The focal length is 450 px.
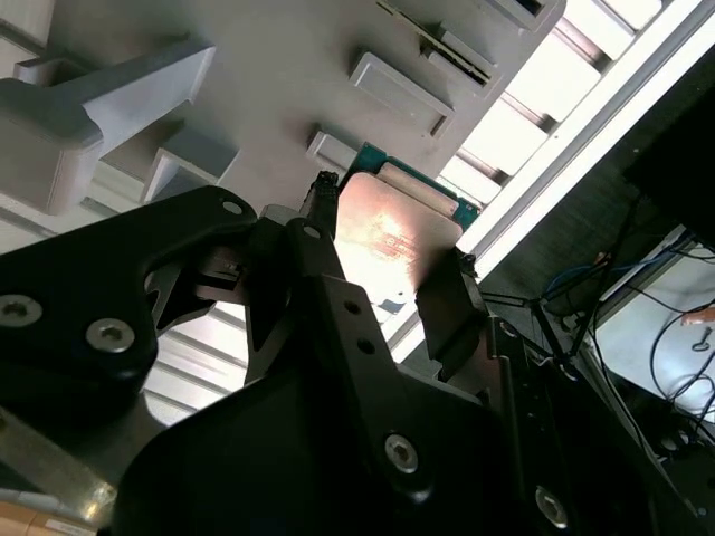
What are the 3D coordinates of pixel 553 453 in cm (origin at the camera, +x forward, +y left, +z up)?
(7.7, -3.5, -3.3)

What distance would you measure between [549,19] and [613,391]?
1.147 m

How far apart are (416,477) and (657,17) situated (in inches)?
10.58

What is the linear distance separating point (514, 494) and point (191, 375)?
36.0 cm

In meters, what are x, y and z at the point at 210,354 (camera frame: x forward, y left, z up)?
(0.365, 0.120, -0.073)

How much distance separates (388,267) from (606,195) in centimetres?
122.6

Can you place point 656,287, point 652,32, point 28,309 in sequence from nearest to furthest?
point 28,309 → point 652,32 → point 656,287

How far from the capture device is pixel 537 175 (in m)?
0.272

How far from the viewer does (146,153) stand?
26.5 centimetres

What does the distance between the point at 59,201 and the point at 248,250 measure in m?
0.065

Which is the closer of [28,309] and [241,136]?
[28,309]

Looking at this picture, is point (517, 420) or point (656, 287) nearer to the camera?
point (517, 420)

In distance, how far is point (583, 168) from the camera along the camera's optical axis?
0.884 feet

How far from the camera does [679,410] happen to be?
4.965ft

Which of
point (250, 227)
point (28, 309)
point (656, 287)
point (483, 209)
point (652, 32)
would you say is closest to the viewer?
point (28, 309)

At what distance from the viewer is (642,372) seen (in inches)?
53.80

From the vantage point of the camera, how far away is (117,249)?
3.11 inches

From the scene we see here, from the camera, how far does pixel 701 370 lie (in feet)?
4.453

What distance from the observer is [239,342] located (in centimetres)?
35.5

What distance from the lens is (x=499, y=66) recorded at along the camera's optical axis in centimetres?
23.1

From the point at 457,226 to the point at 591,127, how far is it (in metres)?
0.167

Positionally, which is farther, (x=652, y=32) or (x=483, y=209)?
(x=483, y=209)

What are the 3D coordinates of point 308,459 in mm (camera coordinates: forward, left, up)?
(64, 7, -28)
